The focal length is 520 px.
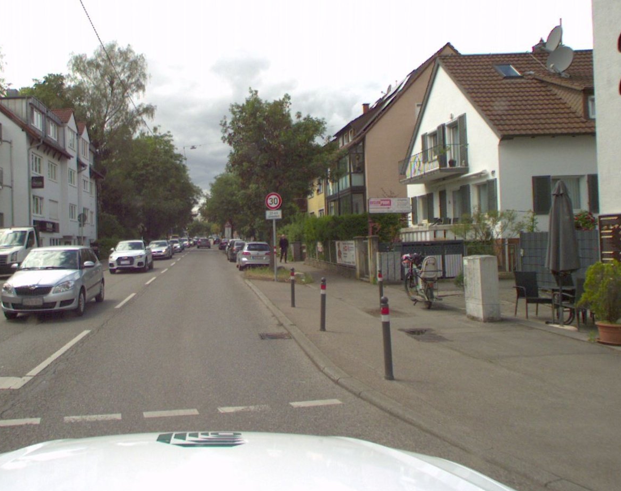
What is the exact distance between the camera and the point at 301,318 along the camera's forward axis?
32.7 feet

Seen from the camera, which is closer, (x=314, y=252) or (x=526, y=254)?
(x=526, y=254)

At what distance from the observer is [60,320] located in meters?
9.42

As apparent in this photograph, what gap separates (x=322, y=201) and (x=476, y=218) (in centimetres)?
2823

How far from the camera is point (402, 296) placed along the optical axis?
45.9 feet

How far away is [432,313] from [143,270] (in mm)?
16654

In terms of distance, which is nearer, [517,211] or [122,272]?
[517,211]

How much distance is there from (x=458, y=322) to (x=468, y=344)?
1959mm

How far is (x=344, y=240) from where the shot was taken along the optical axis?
21.3 metres

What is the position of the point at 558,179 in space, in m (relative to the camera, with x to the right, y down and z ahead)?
(8.43, -2.33, 20.96)

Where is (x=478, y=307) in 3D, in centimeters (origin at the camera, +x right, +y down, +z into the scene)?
(287, 110, 1035)

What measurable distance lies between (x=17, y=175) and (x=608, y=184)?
91.2 ft

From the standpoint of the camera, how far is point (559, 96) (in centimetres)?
2180

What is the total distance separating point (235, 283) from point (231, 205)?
1266 inches

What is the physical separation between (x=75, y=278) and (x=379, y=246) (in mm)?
11812

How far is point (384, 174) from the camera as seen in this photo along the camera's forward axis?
3397 cm

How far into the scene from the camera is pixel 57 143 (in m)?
34.2

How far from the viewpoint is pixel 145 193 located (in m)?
56.7

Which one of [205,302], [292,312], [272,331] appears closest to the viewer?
[272,331]

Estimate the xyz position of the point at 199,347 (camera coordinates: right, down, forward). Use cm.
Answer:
(-162, 145, 730)

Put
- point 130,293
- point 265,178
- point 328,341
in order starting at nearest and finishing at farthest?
1. point 328,341
2. point 130,293
3. point 265,178

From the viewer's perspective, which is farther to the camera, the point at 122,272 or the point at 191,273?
the point at 122,272

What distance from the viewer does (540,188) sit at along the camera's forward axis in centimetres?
2017
